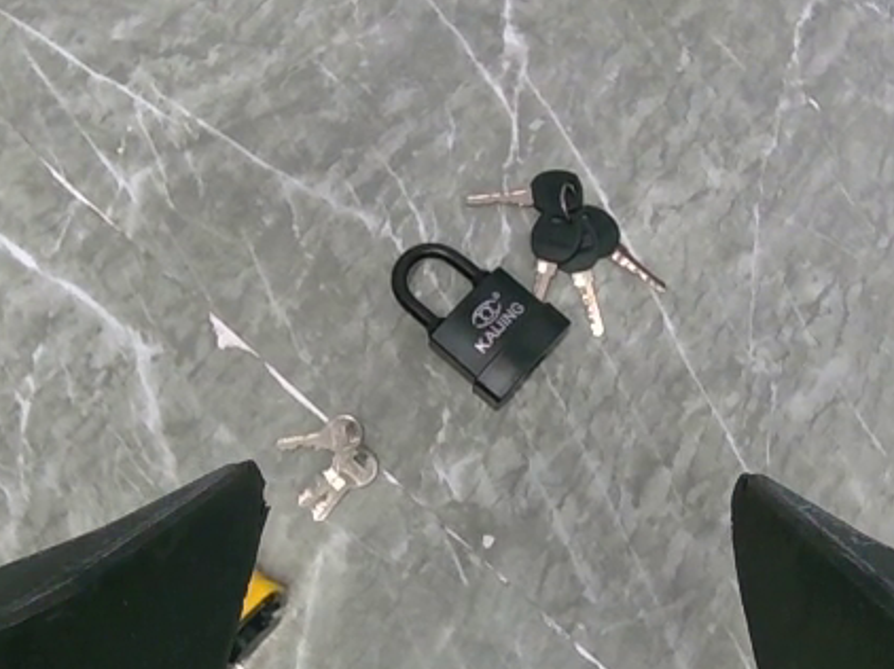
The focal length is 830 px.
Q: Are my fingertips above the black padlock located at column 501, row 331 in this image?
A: No.
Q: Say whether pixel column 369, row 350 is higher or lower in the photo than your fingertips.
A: Pixel column 369, row 350 is higher in the photo.
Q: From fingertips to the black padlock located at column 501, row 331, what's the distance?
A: 258mm from the fingertips.
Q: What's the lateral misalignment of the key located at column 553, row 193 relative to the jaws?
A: That's 15mm to the right.
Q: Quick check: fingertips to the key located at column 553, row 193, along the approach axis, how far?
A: Roughly 284mm ahead of the tips.
